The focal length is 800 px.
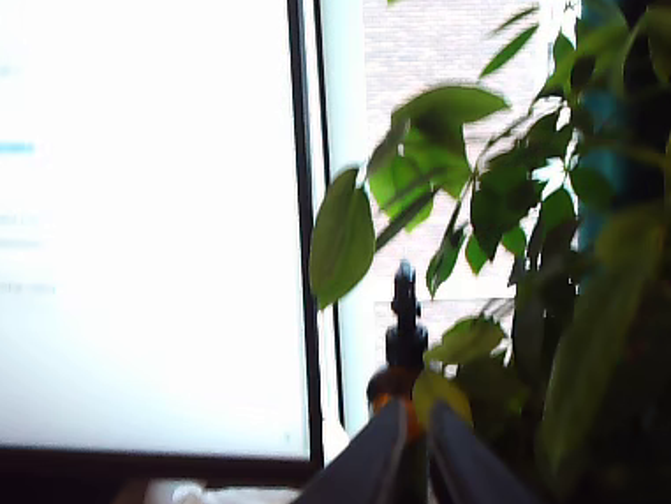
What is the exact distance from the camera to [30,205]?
0.438 m

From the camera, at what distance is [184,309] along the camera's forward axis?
44.3 centimetres

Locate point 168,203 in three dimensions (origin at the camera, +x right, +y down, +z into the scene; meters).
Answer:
(-0.086, -0.025, 0.424)

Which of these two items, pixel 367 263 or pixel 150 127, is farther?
pixel 367 263

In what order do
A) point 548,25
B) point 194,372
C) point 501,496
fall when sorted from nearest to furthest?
1. point 501,496
2. point 194,372
3. point 548,25

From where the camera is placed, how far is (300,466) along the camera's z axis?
18.29 inches

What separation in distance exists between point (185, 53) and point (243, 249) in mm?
102

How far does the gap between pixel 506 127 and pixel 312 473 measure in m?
0.240

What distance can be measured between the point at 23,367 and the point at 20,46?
18.0cm

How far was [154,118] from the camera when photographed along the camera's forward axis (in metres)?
0.410

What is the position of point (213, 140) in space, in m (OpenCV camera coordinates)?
(-0.060, -0.056, 0.408)

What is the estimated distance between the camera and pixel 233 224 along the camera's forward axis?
0.421m

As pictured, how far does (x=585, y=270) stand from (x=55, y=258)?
0.283 meters

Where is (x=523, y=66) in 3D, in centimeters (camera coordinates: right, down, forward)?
(12.5, -12.4, 52.4)

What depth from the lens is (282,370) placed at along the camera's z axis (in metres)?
0.446

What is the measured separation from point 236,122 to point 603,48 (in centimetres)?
21.0

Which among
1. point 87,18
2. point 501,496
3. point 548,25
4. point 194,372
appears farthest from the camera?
point 548,25

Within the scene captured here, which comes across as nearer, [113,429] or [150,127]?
[150,127]

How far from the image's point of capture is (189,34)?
39.3 centimetres

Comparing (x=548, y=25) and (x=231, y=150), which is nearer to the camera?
(x=231, y=150)

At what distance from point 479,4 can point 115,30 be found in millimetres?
231

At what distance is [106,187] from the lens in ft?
1.401

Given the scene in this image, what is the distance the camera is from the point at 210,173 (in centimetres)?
41.4
